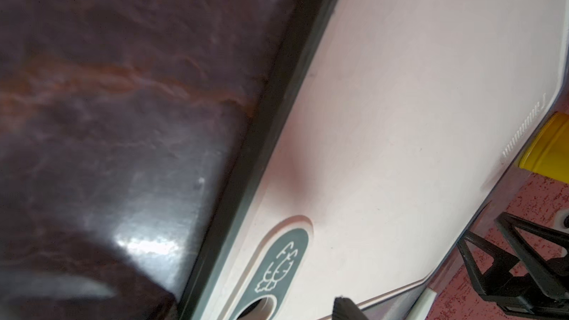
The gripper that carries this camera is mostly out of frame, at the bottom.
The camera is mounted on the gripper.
Moving straight along its axis, the tool tip reaches the level of the oval grey inlay at <266, 282> after 18 millimetres.
To line the gripper up with the oval grey inlay at <266, 282>, it needs to move 5 millimetres right.
